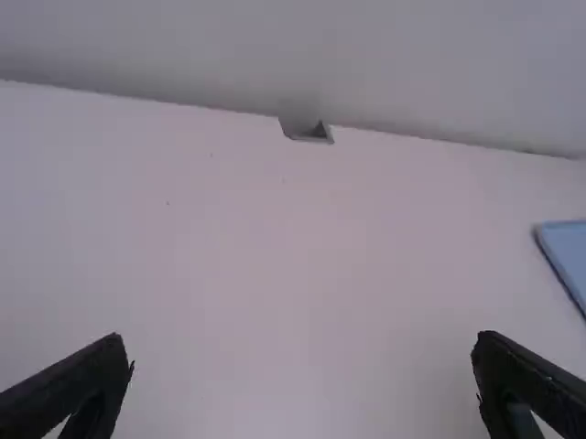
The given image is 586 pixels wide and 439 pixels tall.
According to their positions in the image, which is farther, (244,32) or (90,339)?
(244,32)

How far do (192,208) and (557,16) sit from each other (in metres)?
0.484

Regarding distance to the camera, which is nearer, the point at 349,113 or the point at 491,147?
the point at 349,113

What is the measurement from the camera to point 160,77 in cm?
33.7

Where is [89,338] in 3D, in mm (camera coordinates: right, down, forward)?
(-127, 70, 212)

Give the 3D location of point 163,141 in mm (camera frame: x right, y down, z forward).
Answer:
(-120, -72, 311)

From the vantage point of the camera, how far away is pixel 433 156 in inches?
20.41

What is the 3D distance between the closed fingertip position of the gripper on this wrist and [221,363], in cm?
16.6

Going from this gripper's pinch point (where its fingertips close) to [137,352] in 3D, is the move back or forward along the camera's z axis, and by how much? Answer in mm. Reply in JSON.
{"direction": "forward", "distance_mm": 126}

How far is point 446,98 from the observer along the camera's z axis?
0.501 m

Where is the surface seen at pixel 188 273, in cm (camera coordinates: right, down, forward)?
(-8.2, 3.7, 26.1)

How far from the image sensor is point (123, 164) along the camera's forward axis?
11.10 inches

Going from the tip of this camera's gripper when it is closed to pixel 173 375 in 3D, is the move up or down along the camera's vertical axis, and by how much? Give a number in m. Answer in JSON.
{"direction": "down", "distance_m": 0.061}

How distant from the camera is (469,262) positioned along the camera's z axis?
1.400 feet

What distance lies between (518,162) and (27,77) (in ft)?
2.390

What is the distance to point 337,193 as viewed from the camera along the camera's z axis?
381mm

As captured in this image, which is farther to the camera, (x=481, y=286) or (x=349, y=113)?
(x=349, y=113)

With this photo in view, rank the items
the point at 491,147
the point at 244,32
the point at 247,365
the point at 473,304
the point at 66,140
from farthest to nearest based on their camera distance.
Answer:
the point at 491,147, the point at 473,304, the point at 244,32, the point at 66,140, the point at 247,365

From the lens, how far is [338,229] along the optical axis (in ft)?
1.164

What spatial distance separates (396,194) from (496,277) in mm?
163

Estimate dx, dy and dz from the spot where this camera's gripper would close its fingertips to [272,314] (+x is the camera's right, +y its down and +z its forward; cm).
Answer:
(-2.2, 3.6, 18.1)

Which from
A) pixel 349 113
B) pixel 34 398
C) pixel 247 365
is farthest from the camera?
pixel 349 113

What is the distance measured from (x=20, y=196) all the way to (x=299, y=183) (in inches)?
8.91

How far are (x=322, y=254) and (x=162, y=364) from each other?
0.162 meters

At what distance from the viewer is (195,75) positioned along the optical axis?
0.347 metres

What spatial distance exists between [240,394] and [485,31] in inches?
18.14

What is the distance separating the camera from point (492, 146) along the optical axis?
669 millimetres
